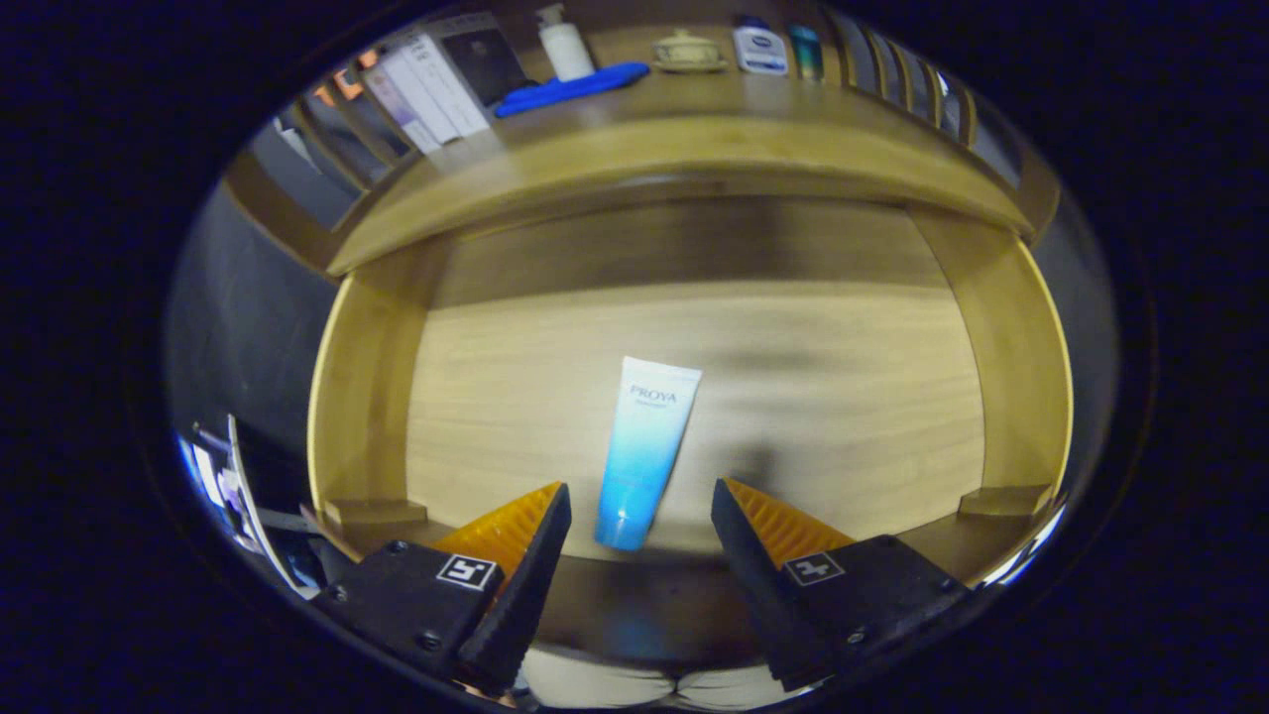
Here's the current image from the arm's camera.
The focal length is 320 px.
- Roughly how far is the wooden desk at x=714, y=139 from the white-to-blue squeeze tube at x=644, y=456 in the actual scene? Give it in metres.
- approx. 0.211 metres
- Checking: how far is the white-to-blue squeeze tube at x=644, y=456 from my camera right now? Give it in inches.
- approx. 7.7 inches
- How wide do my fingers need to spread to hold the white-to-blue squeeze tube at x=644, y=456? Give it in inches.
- approx. 1.7 inches
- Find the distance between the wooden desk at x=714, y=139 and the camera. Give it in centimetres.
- approx. 11.4 centimetres
